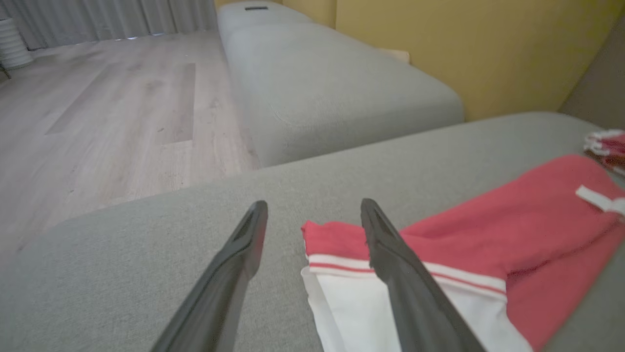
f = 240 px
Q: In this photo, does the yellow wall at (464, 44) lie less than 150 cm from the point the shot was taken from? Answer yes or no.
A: Yes
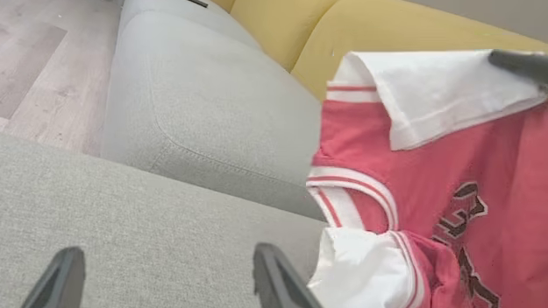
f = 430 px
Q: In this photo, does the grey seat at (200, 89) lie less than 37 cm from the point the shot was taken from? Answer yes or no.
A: No
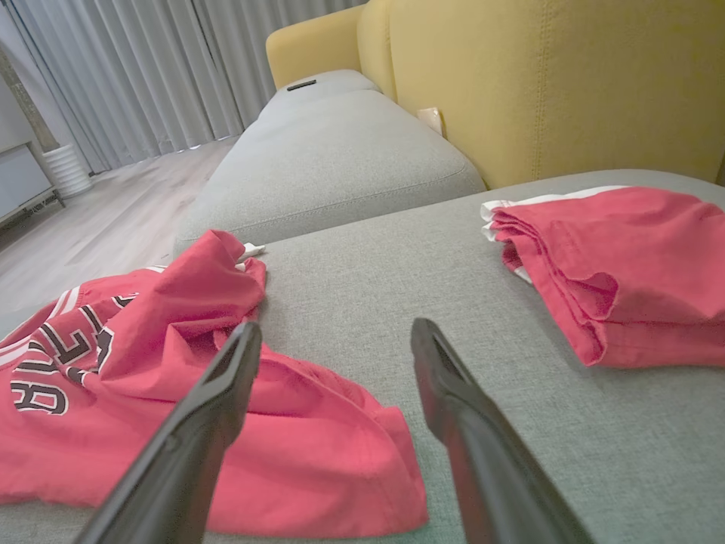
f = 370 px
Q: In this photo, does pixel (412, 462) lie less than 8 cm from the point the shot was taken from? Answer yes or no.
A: No
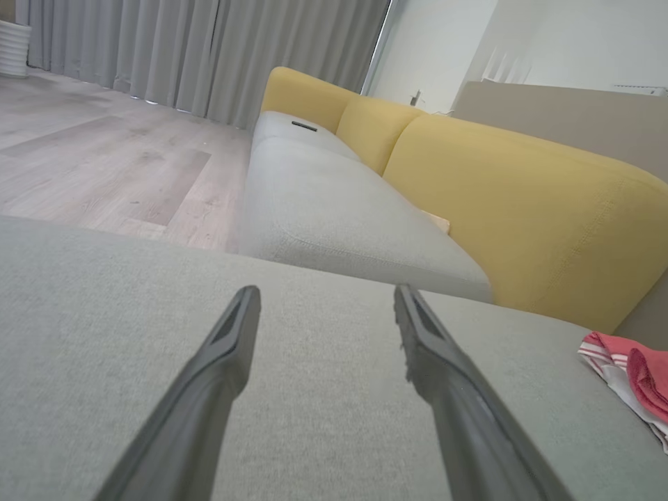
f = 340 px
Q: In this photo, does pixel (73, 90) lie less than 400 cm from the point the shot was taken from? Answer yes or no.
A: Yes
